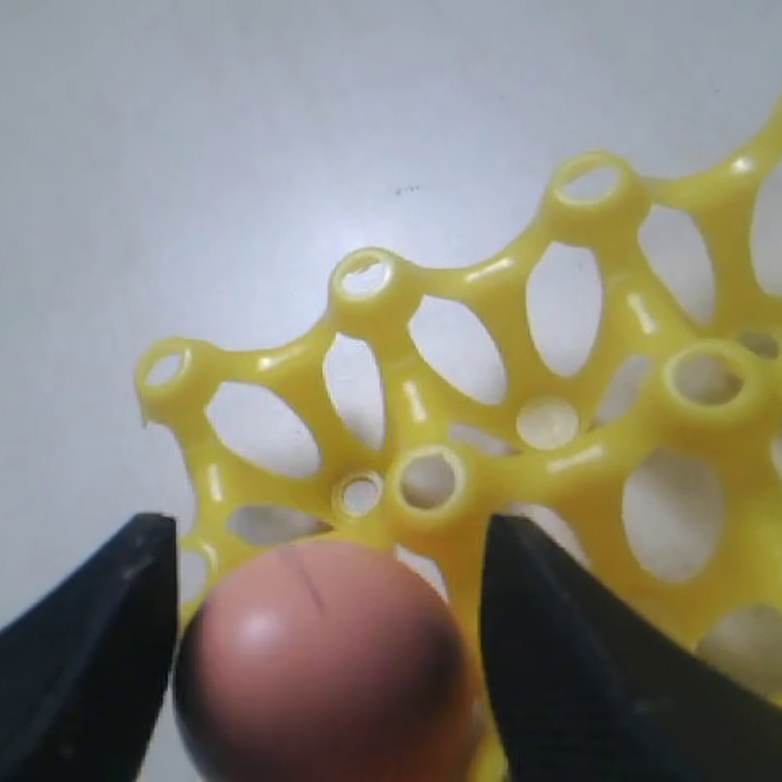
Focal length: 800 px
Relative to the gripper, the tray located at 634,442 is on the right.
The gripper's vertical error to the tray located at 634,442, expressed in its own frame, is 0.3 inches up.
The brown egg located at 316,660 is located 0.9 inches from the end effector's fingertips.
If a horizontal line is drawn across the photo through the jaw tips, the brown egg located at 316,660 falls below it.
